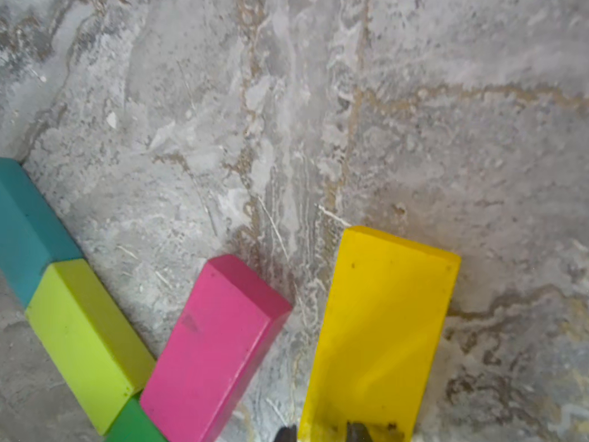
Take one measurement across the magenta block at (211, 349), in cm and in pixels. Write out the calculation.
True span ~ 6.3 cm
Endpoints: (162, 433), (256, 274)
Span in pixels = sqrt((256 - 162)**2 + (433 - 274)**2) = 185 px
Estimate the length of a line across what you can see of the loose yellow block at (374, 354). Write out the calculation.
True span ~ 3.1 cm
Endpoints: (319, 339), (430, 370)
Span in pixels = sqrt((430 - 319)**2 + (370 - 339)**2) = 115 px
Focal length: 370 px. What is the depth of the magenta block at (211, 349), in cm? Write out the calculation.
Distance = focal length * true span / span in pixels = 370 * 6.3 / 185 = 12.6 cm
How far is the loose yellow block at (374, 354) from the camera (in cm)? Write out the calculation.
Distance = focal length * true span / span in pixels = 370 * 3.1 / 115 = 10.0 cm
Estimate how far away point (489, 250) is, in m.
0.101
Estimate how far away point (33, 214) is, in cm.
15.9
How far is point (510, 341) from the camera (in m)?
0.100
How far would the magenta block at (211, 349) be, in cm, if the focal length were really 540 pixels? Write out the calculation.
Distance = focal length * true span / span in pixels = 540 * 6.3 / 185 = 18.4 cm
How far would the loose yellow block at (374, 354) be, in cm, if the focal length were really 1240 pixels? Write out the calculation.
Distance = focal length * true span / span in pixels = 1240 * 3.1 / 115 = 33.4 cm
